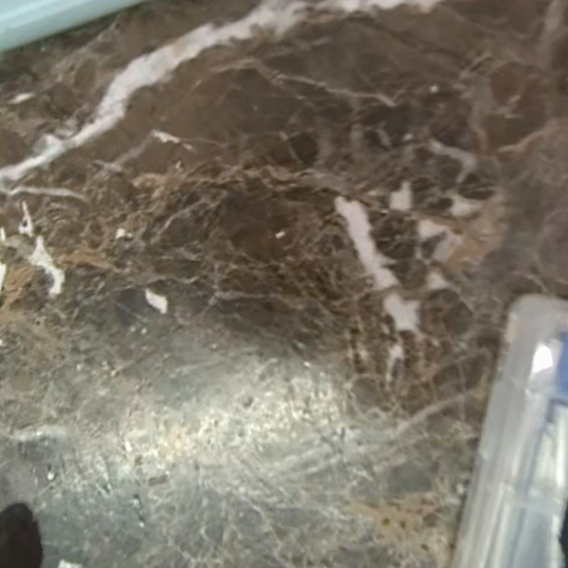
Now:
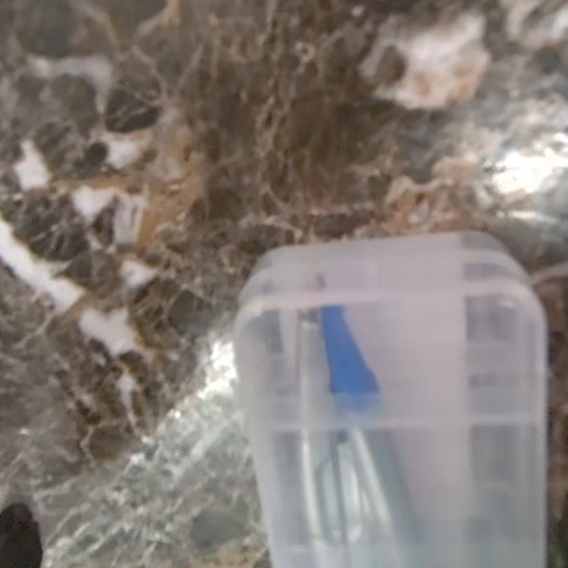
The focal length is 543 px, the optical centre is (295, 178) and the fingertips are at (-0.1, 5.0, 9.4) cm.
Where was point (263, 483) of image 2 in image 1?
[490, 435]
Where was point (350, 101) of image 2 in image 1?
out of view
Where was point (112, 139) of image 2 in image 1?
[458, 199]
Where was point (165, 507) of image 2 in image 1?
[380, 451]
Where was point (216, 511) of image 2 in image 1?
[415, 464]
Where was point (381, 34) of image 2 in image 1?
out of view
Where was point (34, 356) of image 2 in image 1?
[342, 313]
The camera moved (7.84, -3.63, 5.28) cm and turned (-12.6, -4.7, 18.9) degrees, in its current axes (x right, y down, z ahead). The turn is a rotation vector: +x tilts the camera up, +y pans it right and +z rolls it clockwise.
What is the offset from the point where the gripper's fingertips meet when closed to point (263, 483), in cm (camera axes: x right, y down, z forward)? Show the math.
Same point in image 1: (490, 435)
Lens distortion: small
Without the rotation = (490, 435) rotated by (12.6, 4.7, -18.9) degrees = (580, 229)
Shift in x = 580 - 263 = 317 px
Pixels from centre = 580 - 295 = 285 px
Depth = (focal length · move right - pixels from centre · move ahead) / shift = (543 · 7.84 - 285 · 5.28) / 317 = (4257.12 - 1504.8) / 317 = 2752.32 / 317 = 8.7 cm
Right of the camera ≈ -0.5 cm
Down from the camera ≈ 4.6 cm
Offset = (right, down, depth) - fingertips = (-0.5, 4.6, 8.7) - (-0.1, 5.0, 9.4) = (-0.4, -0.4, -0.7) cm
Would the fingertips close on that exact spot? yes
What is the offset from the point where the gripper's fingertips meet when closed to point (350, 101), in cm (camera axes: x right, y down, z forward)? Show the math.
Same point in image 1: out of view, so can't triangulate
Depth by eye ≈ 8.0 cm
Right of the camera = (x - centre x) · depth / focal length = (350 - 295) · 8.0 / 543 = 0.8 cm
Down from the camera = (y - centre y) · depth / focal length = (101 - 178) · 8.0 / 543 = -1.1 cm
Offset = (right, down, depth) - fingertips = (0.8, -1.1, 8.0) - (-0.1, 5.0, 9.4) = (0.9, -6.1, -1.4) cm
Would the fingertips close on that exact spot? no
